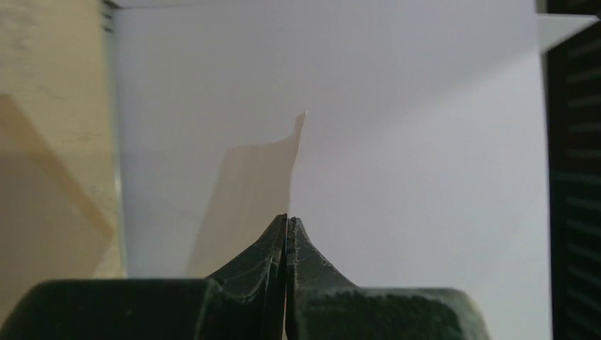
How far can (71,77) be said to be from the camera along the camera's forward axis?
1.709 ft

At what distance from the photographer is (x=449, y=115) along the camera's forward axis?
2.200 feet

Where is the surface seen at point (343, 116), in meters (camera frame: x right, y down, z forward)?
(0.084, -0.124, 0.674)

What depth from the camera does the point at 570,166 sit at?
6.643ft

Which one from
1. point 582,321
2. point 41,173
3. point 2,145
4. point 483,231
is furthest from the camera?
point 582,321

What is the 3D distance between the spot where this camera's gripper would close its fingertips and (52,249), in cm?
49.9

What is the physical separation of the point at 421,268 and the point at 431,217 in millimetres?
117

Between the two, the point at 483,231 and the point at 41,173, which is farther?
the point at 483,231

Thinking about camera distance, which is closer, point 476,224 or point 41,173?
point 41,173

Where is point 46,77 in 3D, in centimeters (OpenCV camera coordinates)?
(-40.5, -14.9, 47.0)

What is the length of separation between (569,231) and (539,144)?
1881 millimetres

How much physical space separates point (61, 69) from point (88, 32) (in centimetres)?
11.8

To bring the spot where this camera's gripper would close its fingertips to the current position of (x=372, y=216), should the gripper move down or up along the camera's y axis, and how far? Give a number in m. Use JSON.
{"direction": "down", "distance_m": 0.073}

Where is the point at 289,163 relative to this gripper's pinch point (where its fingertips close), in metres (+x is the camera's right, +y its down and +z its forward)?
(-0.027, -0.045, 0.530)

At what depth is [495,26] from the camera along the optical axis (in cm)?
67.2

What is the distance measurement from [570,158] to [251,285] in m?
2.659

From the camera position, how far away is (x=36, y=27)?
460mm

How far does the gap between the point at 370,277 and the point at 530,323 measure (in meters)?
0.371

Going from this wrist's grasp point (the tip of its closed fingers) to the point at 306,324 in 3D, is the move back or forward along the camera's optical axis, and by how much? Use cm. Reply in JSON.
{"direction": "back", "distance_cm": 11.7}

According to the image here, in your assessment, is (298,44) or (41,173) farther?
(298,44)

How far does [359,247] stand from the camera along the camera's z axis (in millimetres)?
678

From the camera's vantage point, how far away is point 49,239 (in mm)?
455

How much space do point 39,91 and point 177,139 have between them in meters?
0.257

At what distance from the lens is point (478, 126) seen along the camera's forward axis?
668mm

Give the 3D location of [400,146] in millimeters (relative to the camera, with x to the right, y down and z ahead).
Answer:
(211, -57, 672)

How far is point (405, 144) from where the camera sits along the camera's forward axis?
67.2 centimetres

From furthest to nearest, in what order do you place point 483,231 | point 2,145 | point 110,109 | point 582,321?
1. point 582,321
2. point 483,231
3. point 110,109
4. point 2,145
